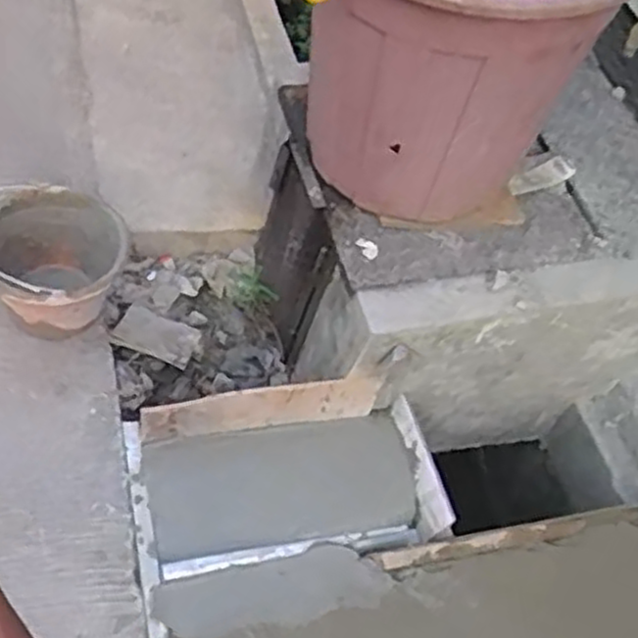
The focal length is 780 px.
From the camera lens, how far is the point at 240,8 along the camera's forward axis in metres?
1.96

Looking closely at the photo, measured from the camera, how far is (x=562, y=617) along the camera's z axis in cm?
126.6

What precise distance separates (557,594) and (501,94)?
30.10 inches

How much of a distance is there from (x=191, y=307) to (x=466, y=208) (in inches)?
22.95

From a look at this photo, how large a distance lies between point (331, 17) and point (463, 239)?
41.4cm

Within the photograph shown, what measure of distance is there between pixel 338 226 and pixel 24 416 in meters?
0.62

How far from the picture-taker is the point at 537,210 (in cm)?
138.4

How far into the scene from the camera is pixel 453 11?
940 mm

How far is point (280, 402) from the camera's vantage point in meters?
1.30

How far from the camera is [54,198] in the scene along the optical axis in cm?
137.1

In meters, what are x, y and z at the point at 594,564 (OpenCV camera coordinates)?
(0.429, 0.392, 1.329)

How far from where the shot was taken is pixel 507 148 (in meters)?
1.19

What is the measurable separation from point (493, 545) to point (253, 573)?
15.65 inches

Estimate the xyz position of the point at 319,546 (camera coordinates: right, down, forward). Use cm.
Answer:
(-0.2, 36.6, 126.5)

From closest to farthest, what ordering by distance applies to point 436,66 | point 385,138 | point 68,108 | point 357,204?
1. point 436,66
2. point 385,138
3. point 357,204
4. point 68,108

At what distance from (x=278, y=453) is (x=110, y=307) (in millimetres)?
469

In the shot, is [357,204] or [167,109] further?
[167,109]

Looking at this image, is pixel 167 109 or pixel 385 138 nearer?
pixel 385 138

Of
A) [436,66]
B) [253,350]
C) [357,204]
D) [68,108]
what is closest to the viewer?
[436,66]

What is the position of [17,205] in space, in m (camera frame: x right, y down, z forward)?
(-0.569, -0.216, 1.395)

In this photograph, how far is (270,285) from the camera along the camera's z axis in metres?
1.57

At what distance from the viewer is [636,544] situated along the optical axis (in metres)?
1.36

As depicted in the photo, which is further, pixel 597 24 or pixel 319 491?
pixel 319 491
